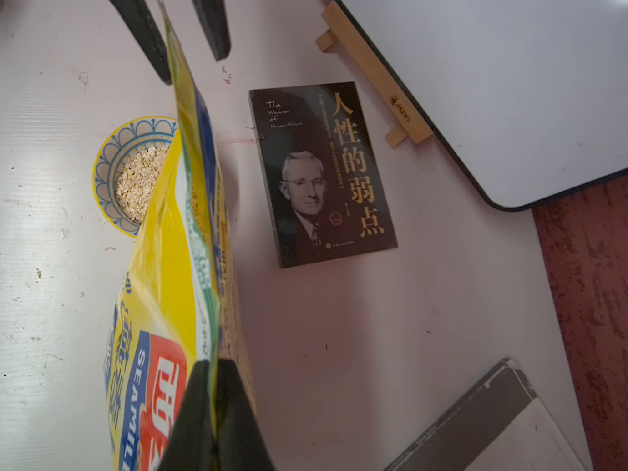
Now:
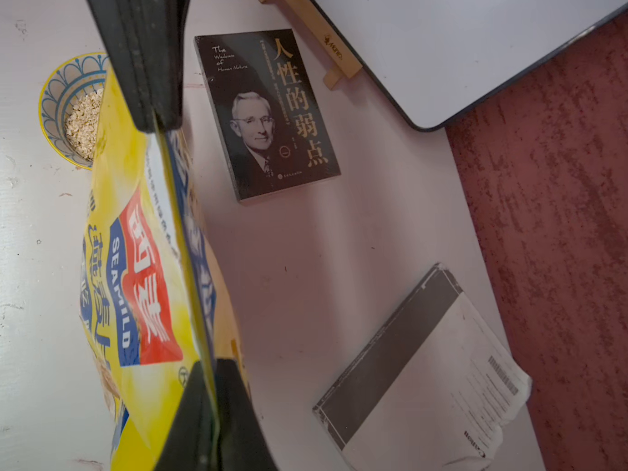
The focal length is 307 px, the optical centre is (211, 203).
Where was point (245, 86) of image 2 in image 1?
[298, 144]
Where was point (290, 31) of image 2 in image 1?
[352, 83]
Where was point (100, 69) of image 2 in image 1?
[153, 131]
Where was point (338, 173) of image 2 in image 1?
[394, 245]
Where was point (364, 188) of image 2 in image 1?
[424, 263]
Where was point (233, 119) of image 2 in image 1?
[282, 179]
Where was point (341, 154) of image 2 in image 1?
[400, 225]
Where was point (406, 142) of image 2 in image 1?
[478, 212]
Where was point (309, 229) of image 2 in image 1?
[356, 304]
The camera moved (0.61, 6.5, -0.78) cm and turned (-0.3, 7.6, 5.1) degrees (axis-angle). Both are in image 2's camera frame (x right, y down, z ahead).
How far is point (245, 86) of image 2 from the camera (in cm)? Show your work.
Same point in image 1: (298, 144)
Lens distortion: small, but non-square pixels can throw off triangulation
Depth by eye ≈ 39.7 cm
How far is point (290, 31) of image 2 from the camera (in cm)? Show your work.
Same point in image 1: (352, 83)
Lens distortion: small, but non-square pixels can throw off triangulation
Depth by eye ≈ 43.6 cm
